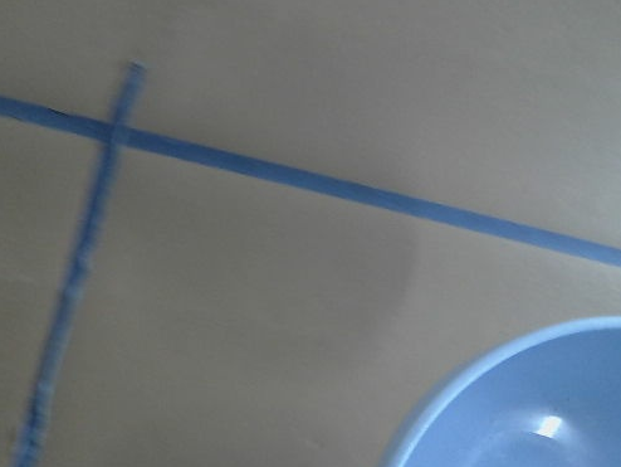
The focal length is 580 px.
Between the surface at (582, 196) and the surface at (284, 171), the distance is 0.168 metres.
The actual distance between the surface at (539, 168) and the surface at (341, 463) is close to 0.194 metres.
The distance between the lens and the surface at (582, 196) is 0.328 metres.
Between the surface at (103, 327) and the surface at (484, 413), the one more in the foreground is the surface at (484, 413).
